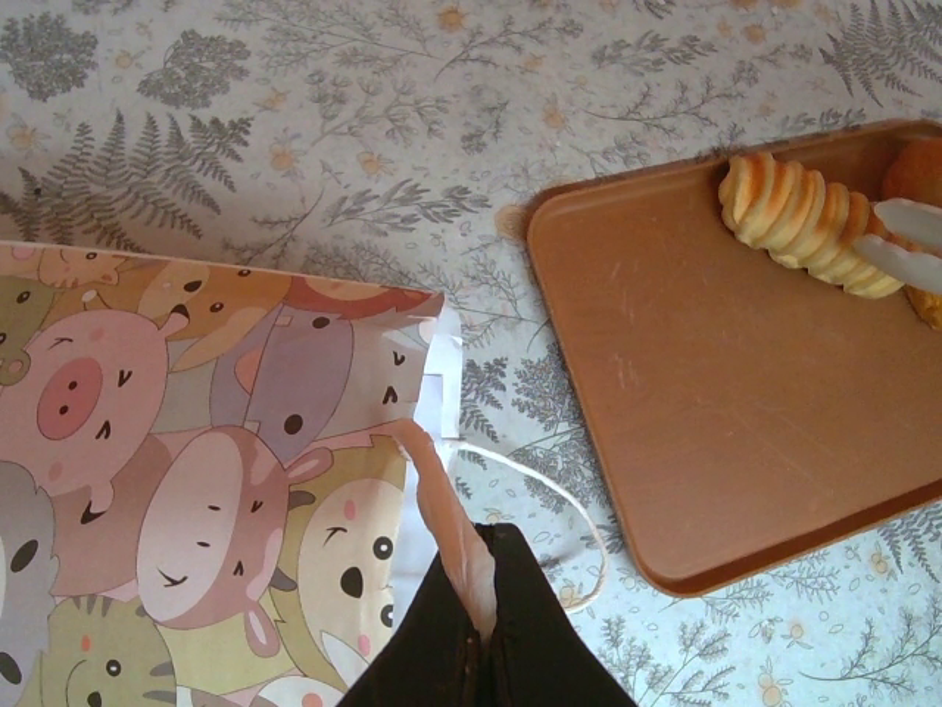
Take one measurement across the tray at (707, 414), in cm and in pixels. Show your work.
True span ≈ 27.4 cm
Edges: (690, 162), (819, 545)
Apparent span = sqrt((819 - 690)^2 + (545 - 162)^2) = 404 px
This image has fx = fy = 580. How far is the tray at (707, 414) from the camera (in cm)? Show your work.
Depth = focal length * true span / apparent span = 580 * 27.4 / 404 = 39.3 cm
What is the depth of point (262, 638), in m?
0.14
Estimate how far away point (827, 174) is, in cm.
43.8
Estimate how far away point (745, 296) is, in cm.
40.2
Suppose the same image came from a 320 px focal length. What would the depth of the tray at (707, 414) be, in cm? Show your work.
Depth = focal length * true span / apparent span = 320 * 27.4 / 404 = 21.7 cm
